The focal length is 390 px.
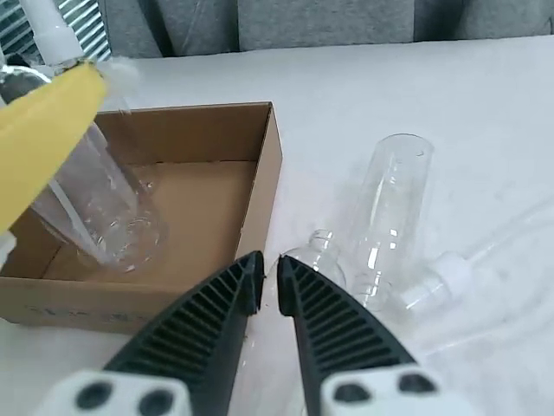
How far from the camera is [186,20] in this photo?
17.52 inches

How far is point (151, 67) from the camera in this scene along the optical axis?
446 millimetres

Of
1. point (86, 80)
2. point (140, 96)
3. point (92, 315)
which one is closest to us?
point (86, 80)

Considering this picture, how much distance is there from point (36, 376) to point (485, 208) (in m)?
0.286

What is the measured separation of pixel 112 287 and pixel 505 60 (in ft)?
1.275

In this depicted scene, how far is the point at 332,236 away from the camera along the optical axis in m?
0.255

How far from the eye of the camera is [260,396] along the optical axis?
0.639 feet

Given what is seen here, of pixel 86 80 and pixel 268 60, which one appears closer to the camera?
pixel 86 80

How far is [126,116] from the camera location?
28.8 centimetres

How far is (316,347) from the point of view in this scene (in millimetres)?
90

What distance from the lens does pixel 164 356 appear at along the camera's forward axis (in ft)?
0.282

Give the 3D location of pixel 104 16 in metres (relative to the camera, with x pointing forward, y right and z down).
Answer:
(0.456, -0.209, -0.224)

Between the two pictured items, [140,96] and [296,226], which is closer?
[296,226]

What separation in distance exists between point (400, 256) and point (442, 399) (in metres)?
0.173

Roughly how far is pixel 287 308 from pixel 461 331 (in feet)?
0.417

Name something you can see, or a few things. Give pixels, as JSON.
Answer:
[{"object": "bare bottle", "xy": [314, 259]}]

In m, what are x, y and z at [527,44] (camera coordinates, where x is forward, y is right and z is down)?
(0.383, 0.239, -0.160)

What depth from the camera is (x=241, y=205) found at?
11.15 inches
